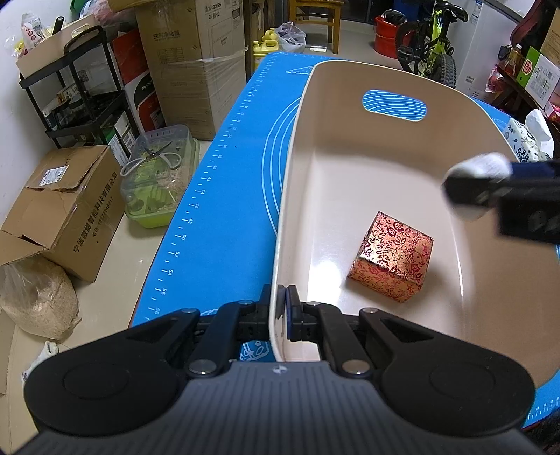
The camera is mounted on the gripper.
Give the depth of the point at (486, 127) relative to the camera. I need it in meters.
0.200 m

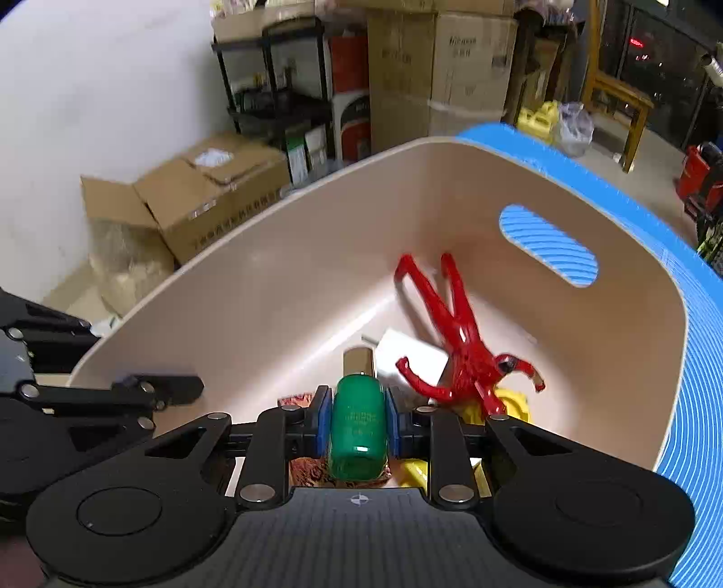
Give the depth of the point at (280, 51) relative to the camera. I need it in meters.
0.825 m

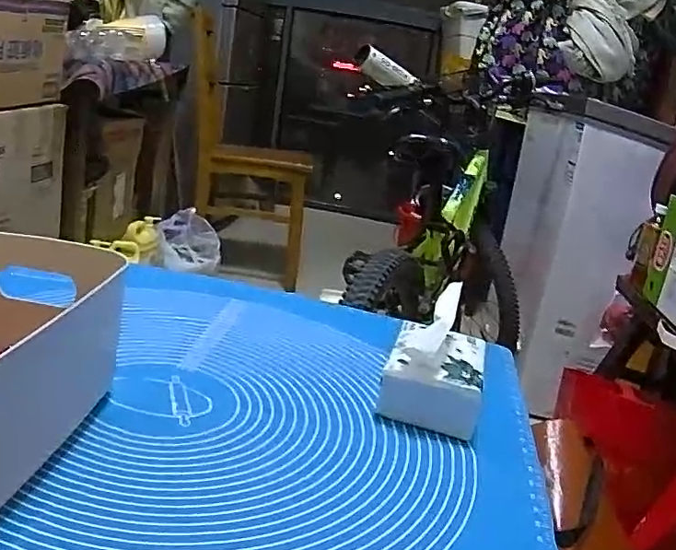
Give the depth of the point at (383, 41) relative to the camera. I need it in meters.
3.325 m

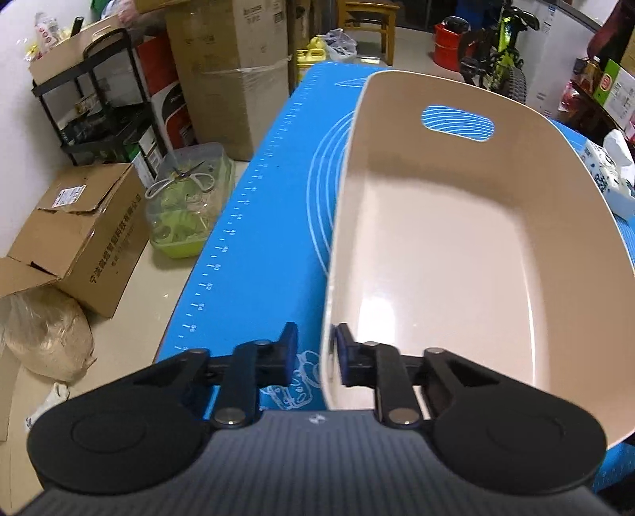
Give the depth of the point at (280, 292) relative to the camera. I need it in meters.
0.240 m

